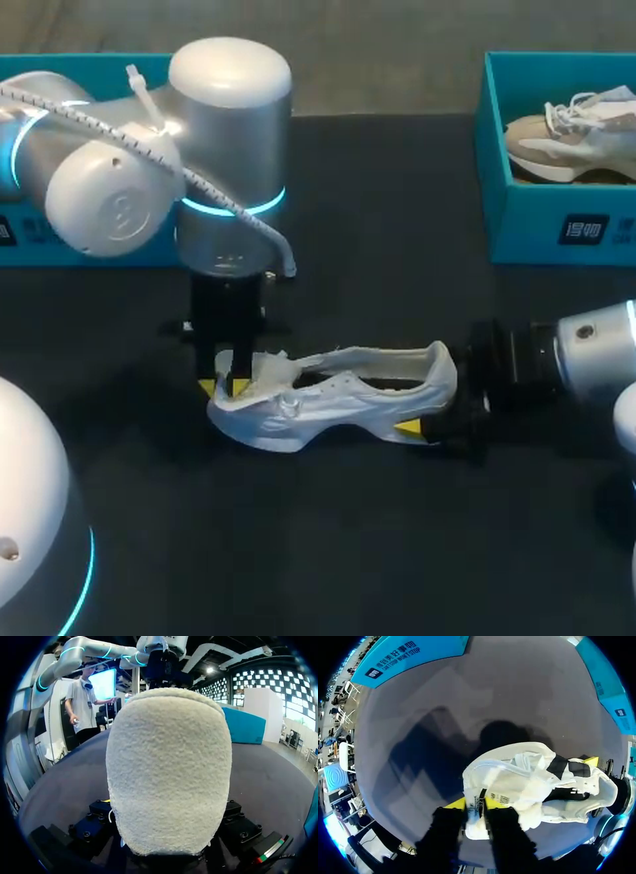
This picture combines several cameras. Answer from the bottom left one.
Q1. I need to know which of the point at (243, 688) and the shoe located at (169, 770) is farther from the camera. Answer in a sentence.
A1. Comparing how far the point at (243, 688) and the shoe located at (169, 770) are from the camera, the farther is the point at (243, 688).

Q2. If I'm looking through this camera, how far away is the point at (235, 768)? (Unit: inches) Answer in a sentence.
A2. From the lens, the point at (235, 768) is about 7.9 inches away.

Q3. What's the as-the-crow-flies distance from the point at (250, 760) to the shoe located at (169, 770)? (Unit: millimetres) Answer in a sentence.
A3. Going straight from the point at (250, 760) to the shoe located at (169, 770) covers 315 millimetres.

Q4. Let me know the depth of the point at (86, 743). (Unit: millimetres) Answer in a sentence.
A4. The point at (86, 743) appears at a camera distance of 392 millimetres.

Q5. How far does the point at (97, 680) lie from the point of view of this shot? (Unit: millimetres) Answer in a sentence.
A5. Looking through the camera, the point at (97, 680) is about 1276 millimetres away.

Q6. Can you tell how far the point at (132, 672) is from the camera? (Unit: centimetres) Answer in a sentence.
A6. The estimated depth of the point at (132, 672) from the camera is 439.8 centimetres.

